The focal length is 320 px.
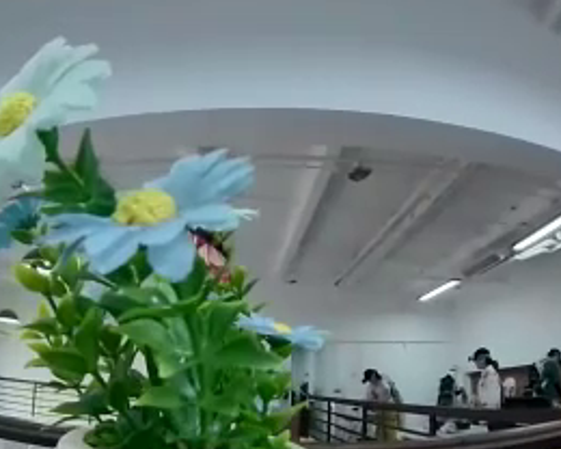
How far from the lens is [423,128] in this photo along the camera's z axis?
153.4cm

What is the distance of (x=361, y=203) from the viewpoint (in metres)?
5.229

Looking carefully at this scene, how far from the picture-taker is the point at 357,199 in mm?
5103

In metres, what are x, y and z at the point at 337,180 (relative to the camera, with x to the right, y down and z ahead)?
(0.775, -0.602, 4.678)

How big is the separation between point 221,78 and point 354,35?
0.787m

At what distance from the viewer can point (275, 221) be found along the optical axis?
5.816m

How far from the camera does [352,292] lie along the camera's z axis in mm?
7914

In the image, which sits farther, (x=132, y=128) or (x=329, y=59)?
(x=329, y=59)

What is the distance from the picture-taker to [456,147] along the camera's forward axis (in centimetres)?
164.6

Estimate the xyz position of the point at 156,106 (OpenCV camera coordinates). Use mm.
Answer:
(-497, -520, 1338)

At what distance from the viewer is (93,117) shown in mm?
1286

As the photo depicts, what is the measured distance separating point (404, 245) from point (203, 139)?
5.372 meters

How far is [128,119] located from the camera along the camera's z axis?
132.1 cm

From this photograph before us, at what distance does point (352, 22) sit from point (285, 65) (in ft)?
1.960

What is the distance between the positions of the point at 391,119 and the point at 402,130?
0.093m

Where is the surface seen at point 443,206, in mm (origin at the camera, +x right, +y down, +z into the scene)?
(2412, -333, 4993)

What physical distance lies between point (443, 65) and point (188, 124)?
1355 millimetres

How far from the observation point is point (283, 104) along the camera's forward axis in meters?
1.408

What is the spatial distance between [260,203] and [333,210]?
114.2 centimetres
